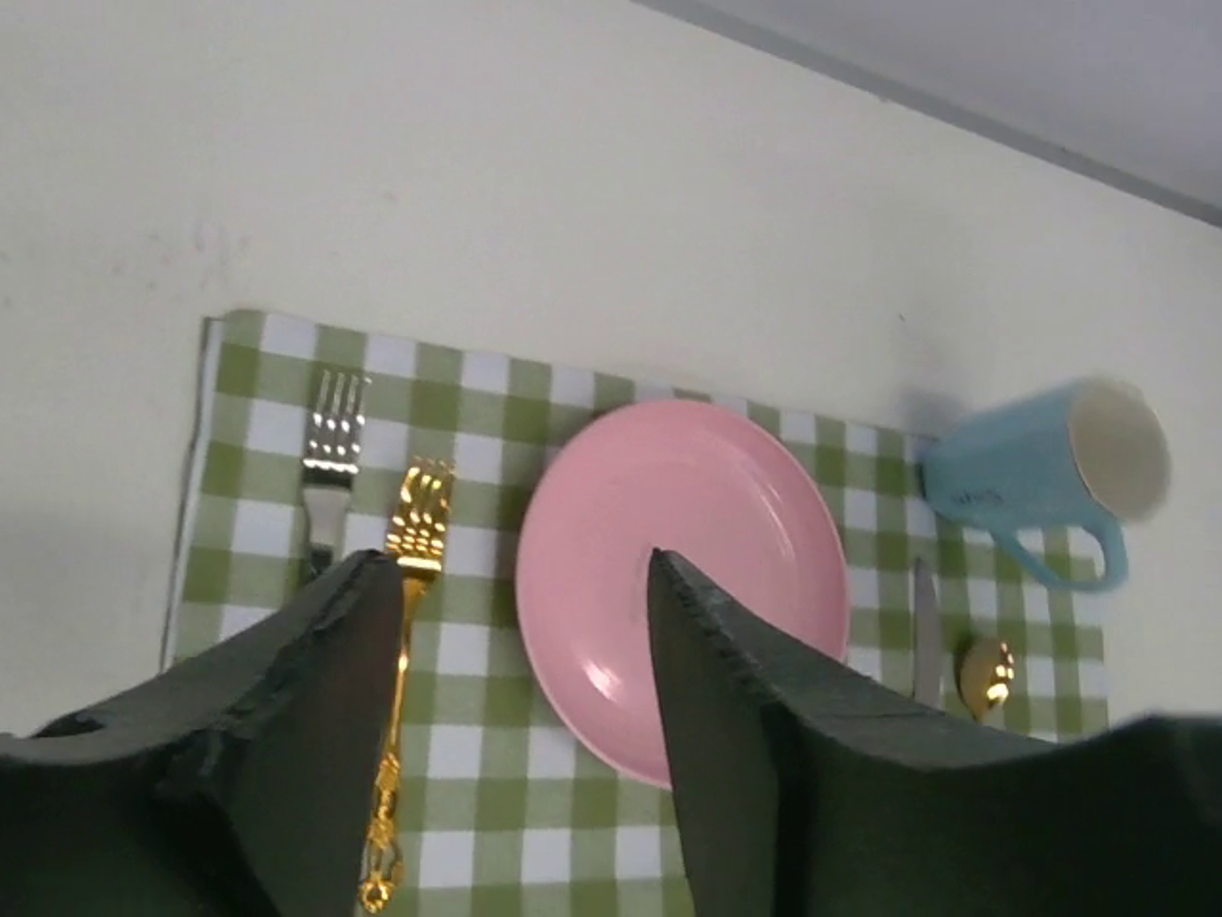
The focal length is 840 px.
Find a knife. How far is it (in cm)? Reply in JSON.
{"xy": [925, 600], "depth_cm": 51.3}
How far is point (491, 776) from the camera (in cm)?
40.5
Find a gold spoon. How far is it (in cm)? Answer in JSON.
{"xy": [986, 673], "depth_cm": 50.4}
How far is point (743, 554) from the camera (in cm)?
47.2
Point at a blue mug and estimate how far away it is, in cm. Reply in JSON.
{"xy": [1054, 459], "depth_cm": 43.5}
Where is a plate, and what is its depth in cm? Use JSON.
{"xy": [676, 478], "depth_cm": 46.9}
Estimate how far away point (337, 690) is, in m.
0.10
